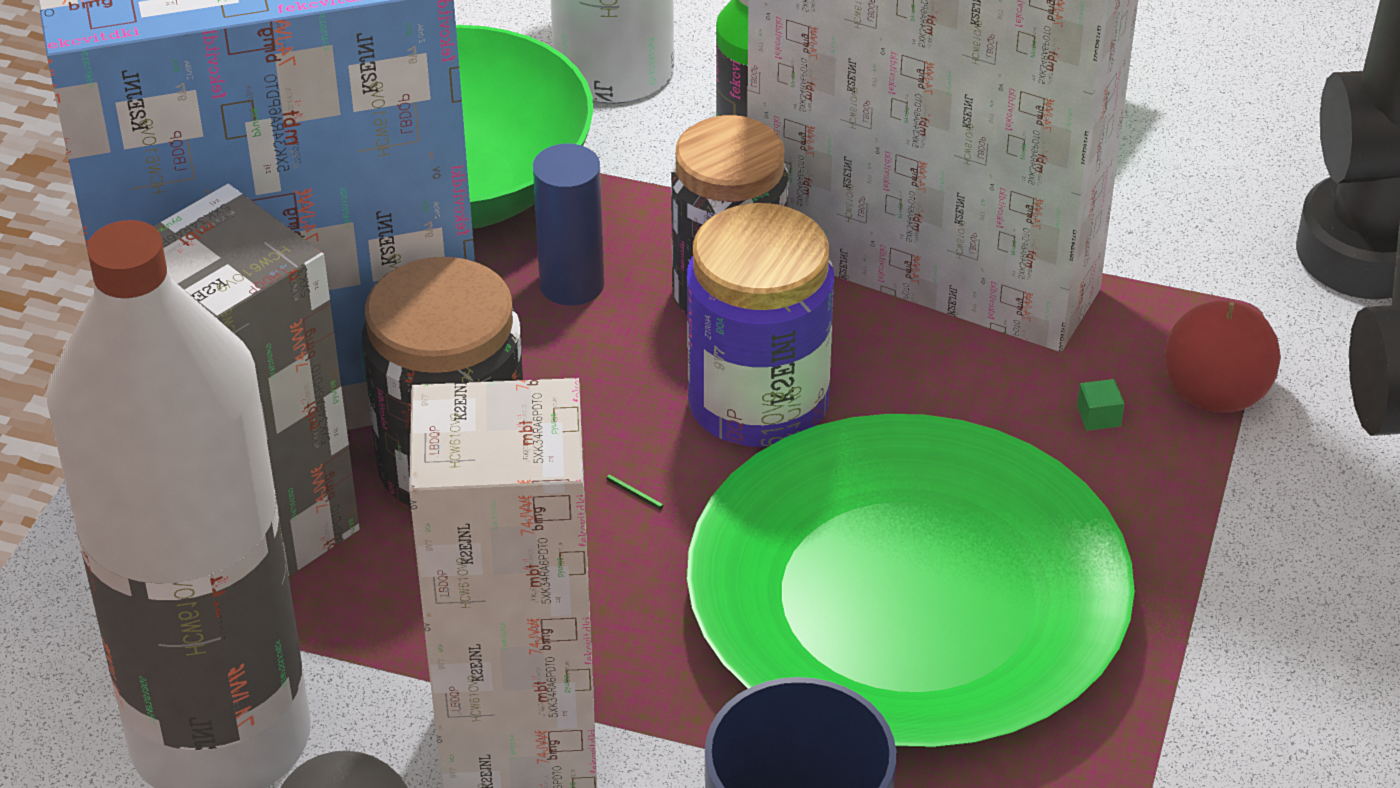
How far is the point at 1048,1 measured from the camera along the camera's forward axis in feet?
4.541

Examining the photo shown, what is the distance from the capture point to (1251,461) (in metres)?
1.475

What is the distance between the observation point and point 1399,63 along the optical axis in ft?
4.804

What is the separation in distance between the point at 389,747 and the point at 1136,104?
25.27 inches

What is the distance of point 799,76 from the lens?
149.4 cm

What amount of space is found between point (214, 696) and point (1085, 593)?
0.432 m

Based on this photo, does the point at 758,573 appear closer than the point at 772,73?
Yes

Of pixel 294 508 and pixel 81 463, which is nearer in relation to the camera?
pixel 81 463

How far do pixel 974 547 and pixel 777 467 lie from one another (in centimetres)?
11.0

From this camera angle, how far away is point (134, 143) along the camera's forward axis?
4.357 ft

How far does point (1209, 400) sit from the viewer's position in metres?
1.475

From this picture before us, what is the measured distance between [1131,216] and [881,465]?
26.2 centimetres

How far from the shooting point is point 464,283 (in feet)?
4.599

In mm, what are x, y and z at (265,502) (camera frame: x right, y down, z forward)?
(-190, 47, 1221)

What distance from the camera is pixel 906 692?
135.7 cm

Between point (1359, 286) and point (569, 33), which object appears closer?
point (1359, 286)

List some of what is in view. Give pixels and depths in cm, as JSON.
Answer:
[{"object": "jar", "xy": [759, 324], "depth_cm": 141.3}, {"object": "cube", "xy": [1100, 404], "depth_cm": 147.9}]

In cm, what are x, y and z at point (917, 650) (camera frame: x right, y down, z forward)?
(10.7, 12.6, 137.7)
